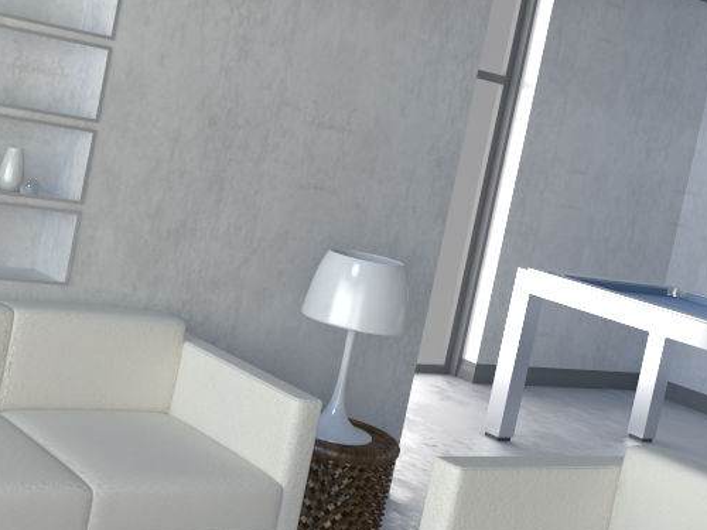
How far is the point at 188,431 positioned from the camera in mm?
3612

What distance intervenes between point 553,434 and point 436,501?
3.50 m

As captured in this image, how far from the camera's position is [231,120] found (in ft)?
13.1

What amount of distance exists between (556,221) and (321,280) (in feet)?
12.4

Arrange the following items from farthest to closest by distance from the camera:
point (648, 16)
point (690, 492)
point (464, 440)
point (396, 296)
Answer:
point (648, 16) > point (464, 440) > point (396, 296) > point (690, 492)

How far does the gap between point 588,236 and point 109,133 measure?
4525 millimetres

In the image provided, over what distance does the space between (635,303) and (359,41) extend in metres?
1.93

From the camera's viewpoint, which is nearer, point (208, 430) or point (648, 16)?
point (208, 430)

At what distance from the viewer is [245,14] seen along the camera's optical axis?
13.0 ft

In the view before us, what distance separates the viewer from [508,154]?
23.9 ft

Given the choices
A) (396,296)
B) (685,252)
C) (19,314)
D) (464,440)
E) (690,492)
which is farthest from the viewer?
(685,252)

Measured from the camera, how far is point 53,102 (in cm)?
384

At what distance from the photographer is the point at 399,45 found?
437 cm

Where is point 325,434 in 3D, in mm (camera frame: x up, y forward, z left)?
(-535, 3998, 89)

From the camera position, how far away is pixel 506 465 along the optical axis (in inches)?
123

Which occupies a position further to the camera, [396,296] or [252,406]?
[396,296]

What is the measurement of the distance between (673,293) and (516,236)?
104cm

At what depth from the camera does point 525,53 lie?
7.23m

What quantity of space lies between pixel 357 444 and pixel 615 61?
4245 mm

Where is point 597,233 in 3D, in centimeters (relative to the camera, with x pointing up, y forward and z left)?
(19, 776, -148)

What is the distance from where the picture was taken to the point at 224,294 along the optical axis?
4137 mm

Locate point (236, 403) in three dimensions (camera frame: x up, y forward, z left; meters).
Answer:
(-0.39, 3.56, 0.33)

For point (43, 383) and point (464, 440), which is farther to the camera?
point (464, 440)
